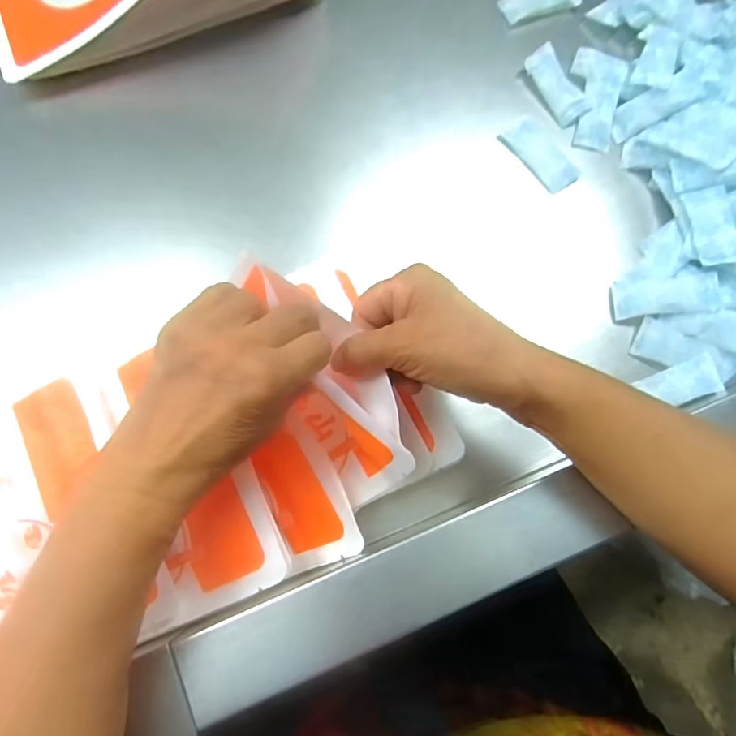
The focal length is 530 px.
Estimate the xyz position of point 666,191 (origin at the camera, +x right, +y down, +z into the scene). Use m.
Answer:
(0.227, -0.132, 0.425)

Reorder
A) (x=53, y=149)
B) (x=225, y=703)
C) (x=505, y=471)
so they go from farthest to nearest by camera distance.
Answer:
(x=53, y=149), (x=505, y=471), (x=225, y=703)

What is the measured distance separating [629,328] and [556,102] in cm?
19.4

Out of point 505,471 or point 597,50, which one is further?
point 597,50

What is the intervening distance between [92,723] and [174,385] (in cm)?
15.0

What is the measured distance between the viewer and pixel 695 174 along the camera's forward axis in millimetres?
416

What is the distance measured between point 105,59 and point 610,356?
46.0 cm

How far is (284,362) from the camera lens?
0.25 m

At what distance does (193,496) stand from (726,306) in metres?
0.38

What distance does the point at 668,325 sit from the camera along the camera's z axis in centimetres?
39.6

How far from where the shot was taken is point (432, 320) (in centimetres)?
27.6

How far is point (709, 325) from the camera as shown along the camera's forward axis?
391mm

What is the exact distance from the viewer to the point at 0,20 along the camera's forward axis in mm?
440

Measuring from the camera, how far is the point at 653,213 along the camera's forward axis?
0.43m

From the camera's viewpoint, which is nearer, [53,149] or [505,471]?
[505,471]

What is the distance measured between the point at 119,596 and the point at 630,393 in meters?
0.26

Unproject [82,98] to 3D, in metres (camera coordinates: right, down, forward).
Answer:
(-0.242, -0.226, 0.451)

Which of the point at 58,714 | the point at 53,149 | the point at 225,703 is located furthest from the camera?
the point at 53,149

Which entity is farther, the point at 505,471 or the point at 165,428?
the point at 505,471

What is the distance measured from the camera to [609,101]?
0.45m

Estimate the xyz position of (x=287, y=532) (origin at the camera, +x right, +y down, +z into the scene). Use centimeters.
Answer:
(-5.2, 10.5, 32.8)

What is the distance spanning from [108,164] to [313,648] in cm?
41.1

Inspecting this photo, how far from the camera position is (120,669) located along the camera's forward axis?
0.23 meters
